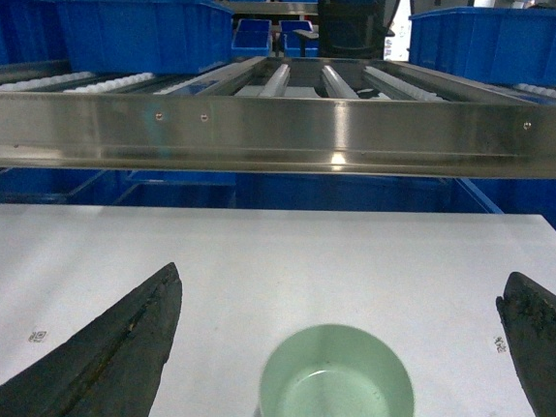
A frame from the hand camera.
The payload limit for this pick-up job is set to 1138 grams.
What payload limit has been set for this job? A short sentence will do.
The payload limit is set to 1138 grams.

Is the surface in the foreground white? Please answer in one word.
Yes

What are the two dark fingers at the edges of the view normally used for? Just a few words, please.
Gripping and picking up objects

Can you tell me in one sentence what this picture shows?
A pale green round object sits on a white surface between two dark gripper fingers, with a long metal structure and blue panels behind it.

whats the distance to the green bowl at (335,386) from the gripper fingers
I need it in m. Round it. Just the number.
0.29

